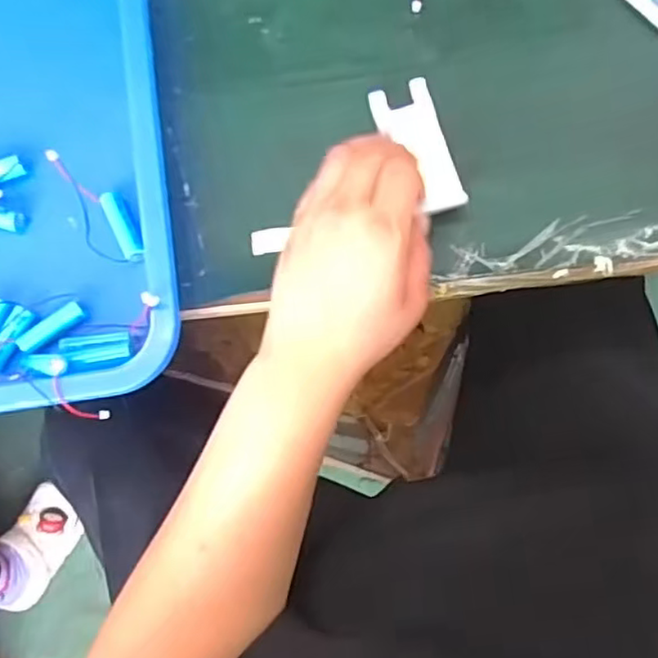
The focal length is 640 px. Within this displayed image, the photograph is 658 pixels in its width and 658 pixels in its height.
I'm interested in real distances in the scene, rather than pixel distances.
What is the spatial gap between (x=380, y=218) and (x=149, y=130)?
179mm

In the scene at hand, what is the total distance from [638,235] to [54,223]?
15.78 inches

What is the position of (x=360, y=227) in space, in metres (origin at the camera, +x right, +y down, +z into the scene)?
(0.020, -0.052, 0.359)

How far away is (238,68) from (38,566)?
3.263 feet

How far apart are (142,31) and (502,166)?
10.06 inches

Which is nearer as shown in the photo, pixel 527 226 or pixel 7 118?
pixel 527 226

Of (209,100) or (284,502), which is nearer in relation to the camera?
(284,502)

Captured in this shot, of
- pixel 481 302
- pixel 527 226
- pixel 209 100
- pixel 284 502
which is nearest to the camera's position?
pixel 284 502

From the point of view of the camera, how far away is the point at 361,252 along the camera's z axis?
1.183ft

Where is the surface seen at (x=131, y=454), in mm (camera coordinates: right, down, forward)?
(-181, 122, 598)

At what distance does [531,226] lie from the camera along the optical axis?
0.446 m

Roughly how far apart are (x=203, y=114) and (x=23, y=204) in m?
0.142

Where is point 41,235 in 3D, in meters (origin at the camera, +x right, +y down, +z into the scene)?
(-0.198, -0.060, 0.480)

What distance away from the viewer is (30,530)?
113.8cm

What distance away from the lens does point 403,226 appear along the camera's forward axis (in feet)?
1.212

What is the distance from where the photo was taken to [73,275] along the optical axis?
1.537ft

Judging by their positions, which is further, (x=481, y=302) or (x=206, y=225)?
(x=481, y=302)

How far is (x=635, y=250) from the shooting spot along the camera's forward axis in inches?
16.41

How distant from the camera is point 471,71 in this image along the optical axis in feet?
1.533

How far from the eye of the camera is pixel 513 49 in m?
0.472

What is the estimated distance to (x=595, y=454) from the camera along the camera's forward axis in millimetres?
466

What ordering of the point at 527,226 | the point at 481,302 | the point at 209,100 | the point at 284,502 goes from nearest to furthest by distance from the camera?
the point at 284,502, the point at 527,226, the point at 209,100, the point at 481,302

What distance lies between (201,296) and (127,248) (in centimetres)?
5.8
